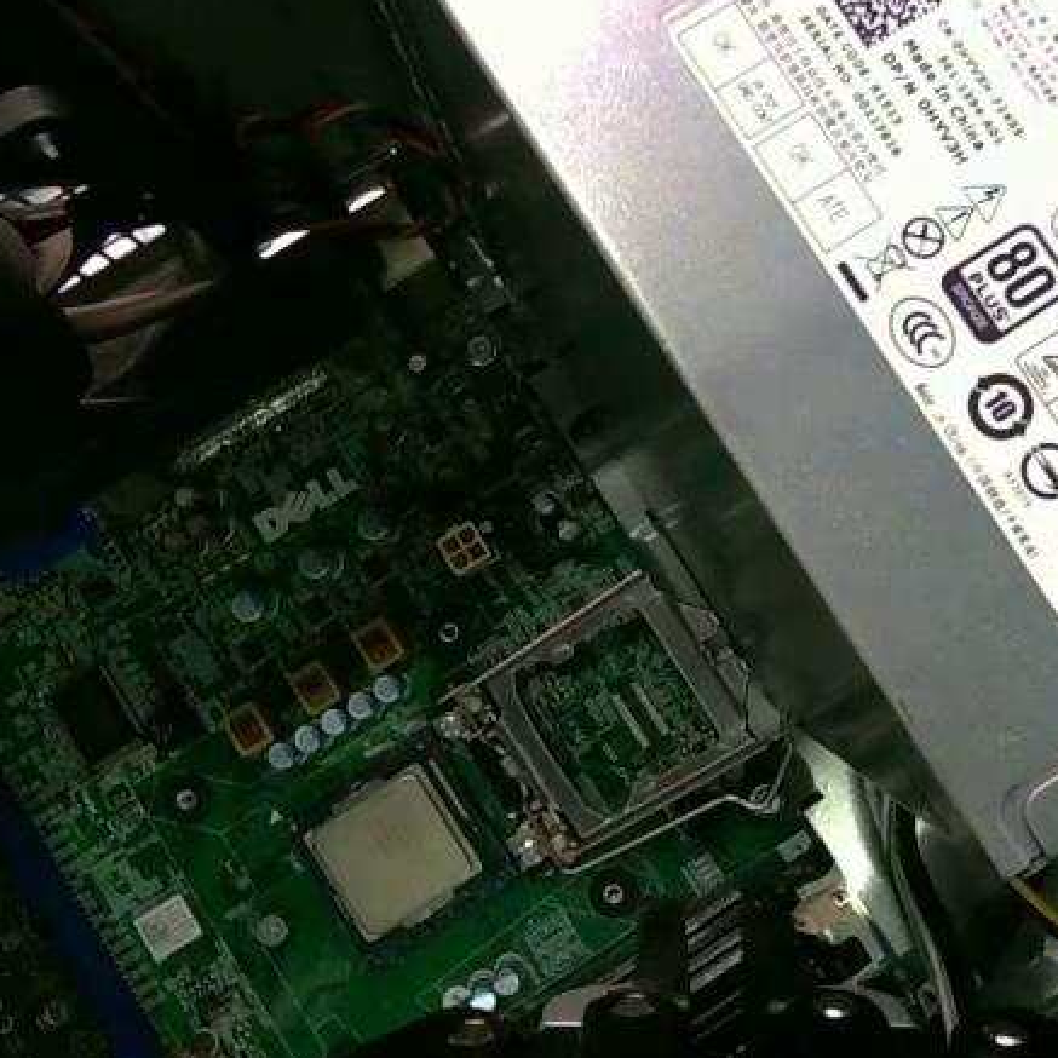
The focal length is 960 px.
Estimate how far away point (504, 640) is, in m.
0.236
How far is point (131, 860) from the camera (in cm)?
23.0
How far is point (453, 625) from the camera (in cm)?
23.5
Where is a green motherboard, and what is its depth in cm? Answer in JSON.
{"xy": [349, 713], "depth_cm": 22.6}
